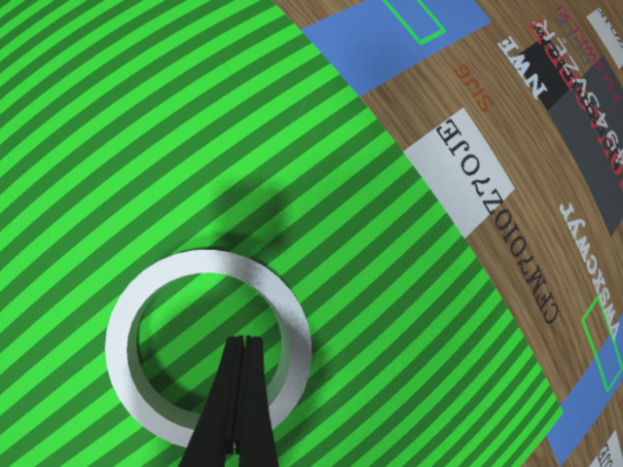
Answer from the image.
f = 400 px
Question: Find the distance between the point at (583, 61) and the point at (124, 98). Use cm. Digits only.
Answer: 39.3

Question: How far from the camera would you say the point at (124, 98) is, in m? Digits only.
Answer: 0.193

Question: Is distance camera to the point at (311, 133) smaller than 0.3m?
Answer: Yep

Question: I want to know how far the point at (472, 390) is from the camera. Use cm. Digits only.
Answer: 22.8

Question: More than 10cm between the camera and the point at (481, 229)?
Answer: Yep

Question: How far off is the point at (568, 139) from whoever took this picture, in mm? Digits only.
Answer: 274

